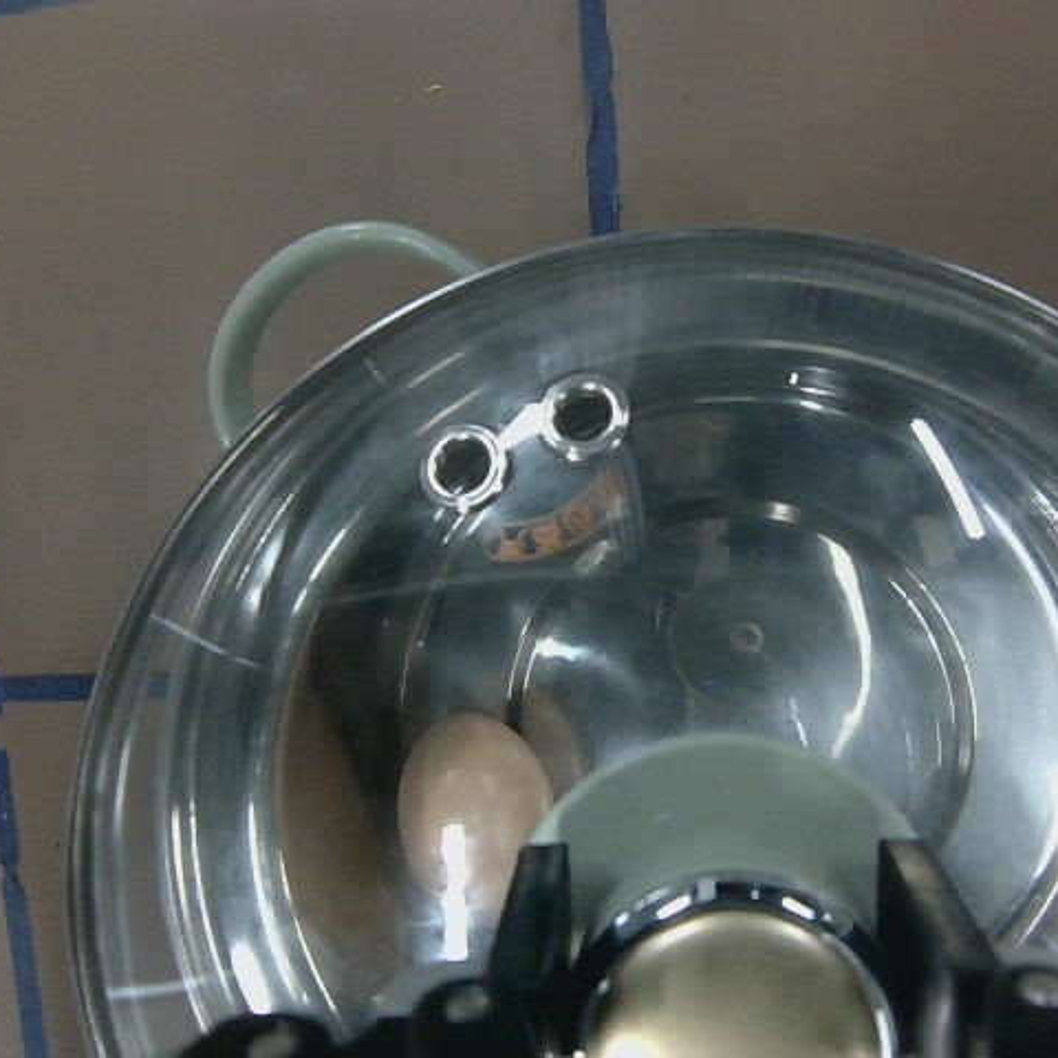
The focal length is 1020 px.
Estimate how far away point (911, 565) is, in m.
0.262
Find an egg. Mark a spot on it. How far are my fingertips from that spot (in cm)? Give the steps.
Where the fingertips would meet: at (723, 905), depth ≈ 16.0 cm
Egg: at (472, 794), depth ≈ 26.7 cm
Ahead = object depth - fingertip depth = 26.7 - 16.0 = 10.7 cm
Right of the fingertips ≈ -5.8 cm
Down from the fingertips ≈ 1.1 cm
Straight-line distance = √(ahead² + right² + down²) = √(10.7² + (-5.8)² + 1.1²) = 12.2 cm
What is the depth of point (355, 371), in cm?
19.9
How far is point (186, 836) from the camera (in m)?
0.206
